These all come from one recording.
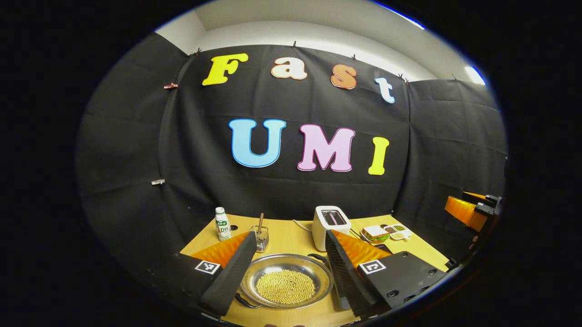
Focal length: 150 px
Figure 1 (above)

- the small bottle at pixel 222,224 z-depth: 51.3 cm
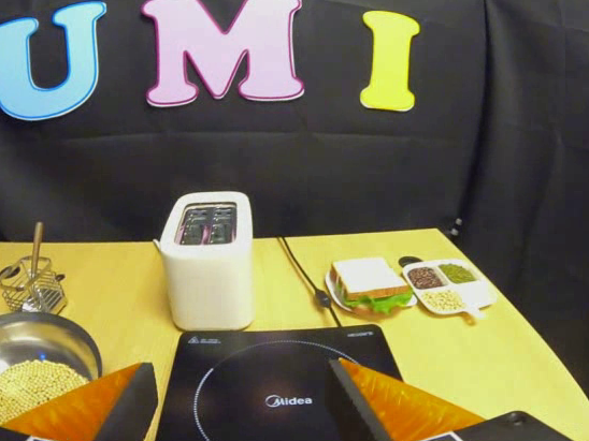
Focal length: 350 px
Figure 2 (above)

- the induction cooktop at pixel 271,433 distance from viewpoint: 28.7 cm
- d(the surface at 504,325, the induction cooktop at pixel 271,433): 43.4 cm
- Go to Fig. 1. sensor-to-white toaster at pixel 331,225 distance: 52.8 cm
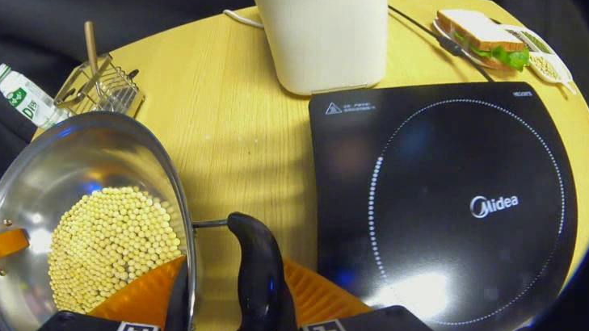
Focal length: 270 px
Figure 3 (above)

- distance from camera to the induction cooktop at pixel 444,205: 16.5 cm
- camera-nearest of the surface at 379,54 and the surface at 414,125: the surface at 414,125
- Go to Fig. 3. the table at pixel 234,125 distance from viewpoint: 29.1 cm
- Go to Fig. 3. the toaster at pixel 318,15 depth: 18.9 cm
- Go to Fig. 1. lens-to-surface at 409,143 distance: 92.5 cm
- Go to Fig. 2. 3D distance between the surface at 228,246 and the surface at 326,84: 55.0 cm
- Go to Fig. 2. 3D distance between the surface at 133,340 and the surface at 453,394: 47.3 cm
